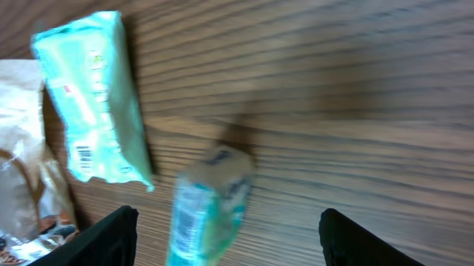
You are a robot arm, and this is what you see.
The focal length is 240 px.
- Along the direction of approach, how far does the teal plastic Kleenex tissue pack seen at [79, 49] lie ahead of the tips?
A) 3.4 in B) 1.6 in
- A
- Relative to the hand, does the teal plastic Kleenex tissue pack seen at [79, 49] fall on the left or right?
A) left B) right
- A
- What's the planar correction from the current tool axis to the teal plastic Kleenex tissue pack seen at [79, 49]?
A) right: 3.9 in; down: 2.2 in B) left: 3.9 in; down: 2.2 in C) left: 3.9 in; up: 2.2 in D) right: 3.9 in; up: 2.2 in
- C
